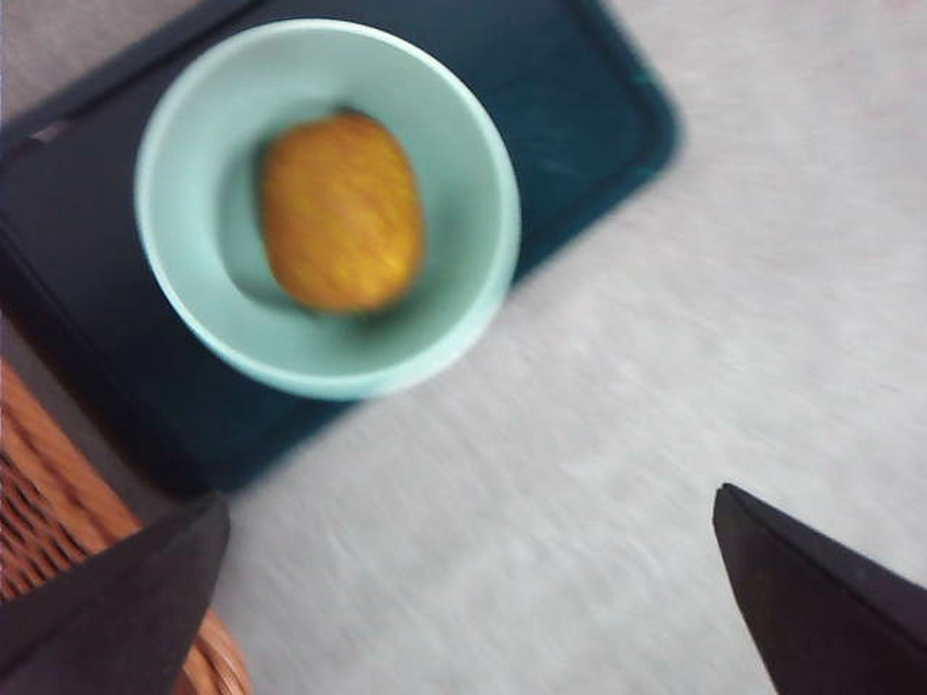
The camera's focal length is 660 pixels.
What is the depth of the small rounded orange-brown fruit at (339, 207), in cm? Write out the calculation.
Physical span ≈ 7.3 cm
Edges: (322, 119), (360, 312)
Span in the image = √((360 - 322)² + (312 - 119)²) = 197 px
Distance = focal length · physical span / span in the image = 660 · 7.3 / 197 = 24.5 cm
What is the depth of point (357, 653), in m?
0.274
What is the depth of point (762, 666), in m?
0.301
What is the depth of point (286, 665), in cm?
26.9
